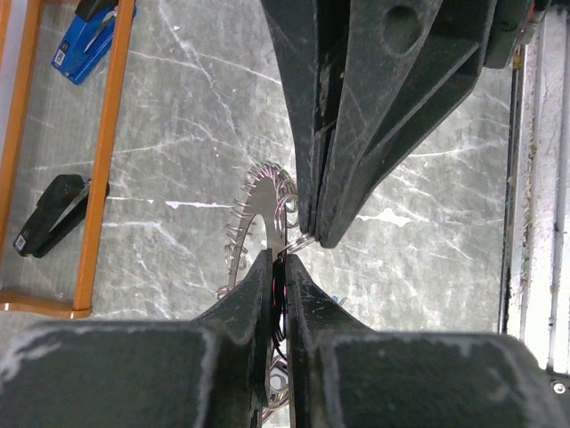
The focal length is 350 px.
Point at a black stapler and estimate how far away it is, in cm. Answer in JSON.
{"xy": [49, 214], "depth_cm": 46.8}
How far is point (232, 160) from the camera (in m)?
0.475
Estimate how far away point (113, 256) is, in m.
0.502
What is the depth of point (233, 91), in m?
0.484
